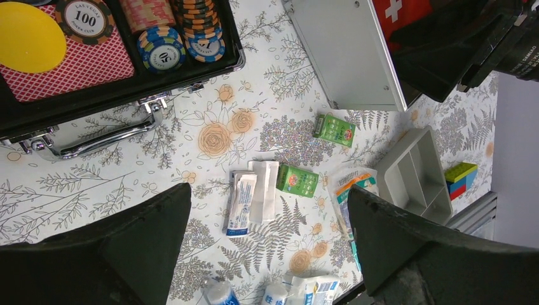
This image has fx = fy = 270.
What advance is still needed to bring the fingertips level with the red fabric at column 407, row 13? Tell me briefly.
Roughly 344mm ahead of the tips.
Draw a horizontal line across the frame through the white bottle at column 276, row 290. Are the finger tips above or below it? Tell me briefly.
The finger tips appear above the white bottle at column 276, row 290 in the frame.
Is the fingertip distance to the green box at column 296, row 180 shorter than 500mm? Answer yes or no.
Yes.
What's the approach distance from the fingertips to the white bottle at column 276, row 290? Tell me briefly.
About 18mm along the axis.
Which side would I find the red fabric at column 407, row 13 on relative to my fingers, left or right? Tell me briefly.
Easy: right.
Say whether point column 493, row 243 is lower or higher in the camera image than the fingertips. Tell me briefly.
In the camera image, point column 493, row 243 appears lower than the fingertips.
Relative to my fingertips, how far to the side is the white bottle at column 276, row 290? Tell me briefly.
About 10mm to the right.
